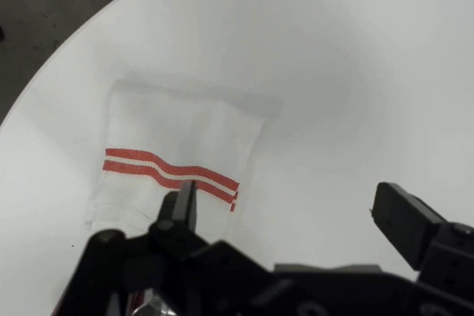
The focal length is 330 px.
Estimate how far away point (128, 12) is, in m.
0.285
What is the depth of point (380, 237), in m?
0.377
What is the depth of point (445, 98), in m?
0.321
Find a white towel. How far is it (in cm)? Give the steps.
Location: (183, 135)
Opposite edges: (105, 150), (242, 176)
Apparent size = sqrt((242 - 105)^2 + (176 - 150)^2) = 139 px
Physical size ≈ 14.2 cm
Depth = focal length * physical size / apparent size = 330 * 14.2 / 139 = 33.7 cm
